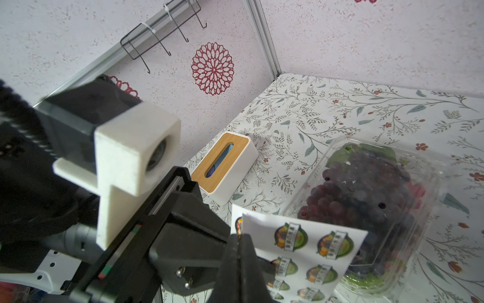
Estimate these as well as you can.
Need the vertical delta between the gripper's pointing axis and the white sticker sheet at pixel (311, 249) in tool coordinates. down 10 mm
